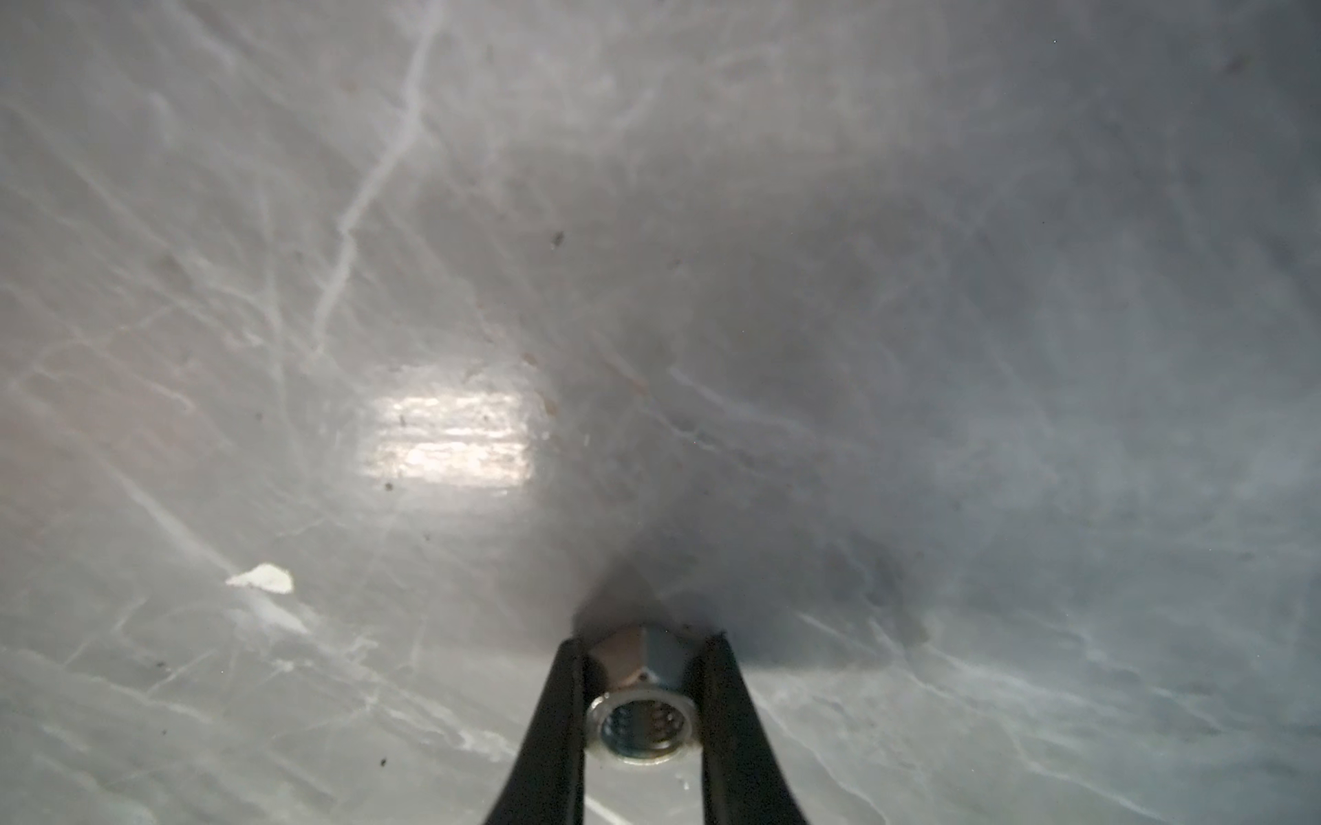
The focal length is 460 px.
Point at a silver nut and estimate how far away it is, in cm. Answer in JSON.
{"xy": [644, 709], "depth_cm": 9.5}
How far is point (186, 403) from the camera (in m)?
0.082
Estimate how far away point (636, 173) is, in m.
0.067
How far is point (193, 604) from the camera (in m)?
0.099
